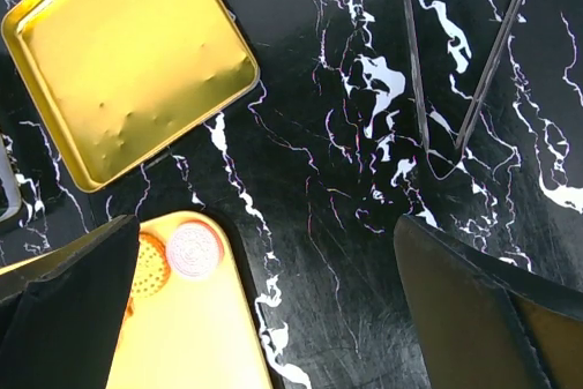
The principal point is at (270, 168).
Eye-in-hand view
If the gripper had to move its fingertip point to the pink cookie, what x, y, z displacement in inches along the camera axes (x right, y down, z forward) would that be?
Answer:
-2.1, 1.6, 7.3
